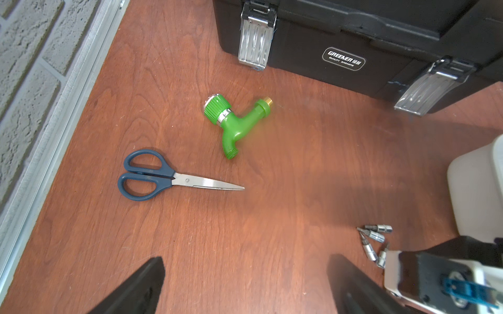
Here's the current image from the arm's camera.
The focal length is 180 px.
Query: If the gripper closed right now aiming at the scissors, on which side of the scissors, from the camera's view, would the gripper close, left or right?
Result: Right.
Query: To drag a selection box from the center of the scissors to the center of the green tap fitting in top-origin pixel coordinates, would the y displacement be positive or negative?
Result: Negative.
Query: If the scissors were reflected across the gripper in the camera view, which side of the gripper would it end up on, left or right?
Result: Right.
